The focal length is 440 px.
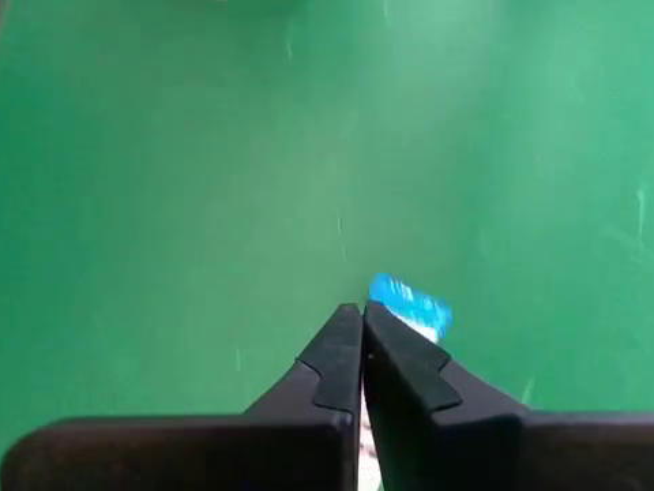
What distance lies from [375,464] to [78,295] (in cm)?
15.8

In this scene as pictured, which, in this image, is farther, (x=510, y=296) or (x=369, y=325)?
(x=510, y=296)

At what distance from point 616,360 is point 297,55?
19.9 cm

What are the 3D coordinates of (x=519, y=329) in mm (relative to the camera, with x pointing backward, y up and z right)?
(-181, -34, 79)

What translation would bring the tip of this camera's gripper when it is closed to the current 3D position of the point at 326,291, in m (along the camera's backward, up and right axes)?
(-0.087, -0.001, -0.010)

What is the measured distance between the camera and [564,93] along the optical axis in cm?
20.2

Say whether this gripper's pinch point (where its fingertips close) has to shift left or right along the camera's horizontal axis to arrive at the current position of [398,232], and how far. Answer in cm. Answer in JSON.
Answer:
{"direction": "right", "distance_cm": 2.2}

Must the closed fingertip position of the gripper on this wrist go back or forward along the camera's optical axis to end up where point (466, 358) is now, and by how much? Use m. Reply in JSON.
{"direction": "forward", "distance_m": 0.072}

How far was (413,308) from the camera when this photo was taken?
0.188 meters

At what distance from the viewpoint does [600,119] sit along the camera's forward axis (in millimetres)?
197

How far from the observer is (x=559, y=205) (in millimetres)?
190

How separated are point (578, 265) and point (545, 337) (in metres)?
0.033

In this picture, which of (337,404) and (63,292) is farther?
(63,292)

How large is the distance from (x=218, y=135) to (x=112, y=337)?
0.110m

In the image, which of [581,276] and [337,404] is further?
[581,276]

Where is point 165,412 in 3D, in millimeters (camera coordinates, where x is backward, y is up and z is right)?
(-193, -74, -71)

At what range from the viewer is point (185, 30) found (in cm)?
24.0

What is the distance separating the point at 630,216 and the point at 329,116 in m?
0.139

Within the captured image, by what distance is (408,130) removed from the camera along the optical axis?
208 millimetres

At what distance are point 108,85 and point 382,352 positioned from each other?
0.231 m

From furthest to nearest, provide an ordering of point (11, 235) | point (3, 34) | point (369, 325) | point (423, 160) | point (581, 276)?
point (3, 34)
point (11, 235)
point (423, 160)
point (581, 276)
point (369, 325)

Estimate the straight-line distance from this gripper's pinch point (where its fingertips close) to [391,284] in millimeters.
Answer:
85

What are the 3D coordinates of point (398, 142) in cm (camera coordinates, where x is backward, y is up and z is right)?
(-20.7, 4.8, 3.3)

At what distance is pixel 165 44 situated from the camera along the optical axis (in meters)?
0.240

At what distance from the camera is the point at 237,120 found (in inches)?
8.75

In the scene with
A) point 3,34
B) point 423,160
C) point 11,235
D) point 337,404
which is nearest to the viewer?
point 337,404

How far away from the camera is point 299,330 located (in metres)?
0.193
